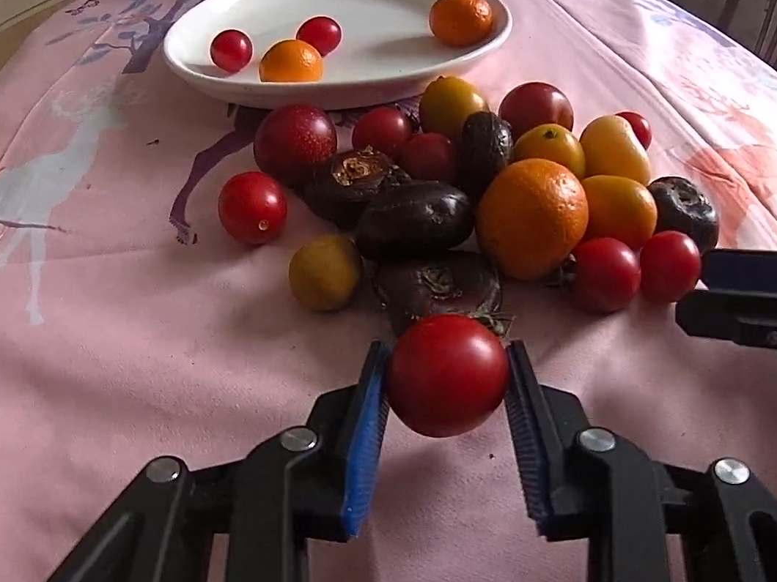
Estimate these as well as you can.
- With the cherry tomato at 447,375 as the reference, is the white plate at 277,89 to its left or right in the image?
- left
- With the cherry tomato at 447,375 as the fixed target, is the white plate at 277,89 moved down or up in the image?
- down
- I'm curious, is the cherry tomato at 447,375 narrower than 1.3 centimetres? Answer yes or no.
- no
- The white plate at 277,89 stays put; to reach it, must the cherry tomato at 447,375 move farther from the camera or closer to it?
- farther
